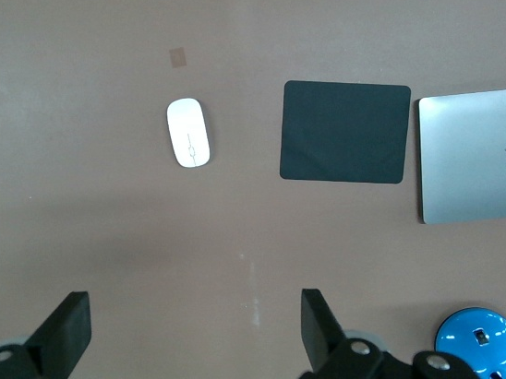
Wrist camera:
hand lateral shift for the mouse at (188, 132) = 1.6 in to the left
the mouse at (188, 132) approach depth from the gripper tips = 16.7 in
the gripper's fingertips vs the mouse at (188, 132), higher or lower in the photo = lower
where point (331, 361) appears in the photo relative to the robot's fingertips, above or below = below
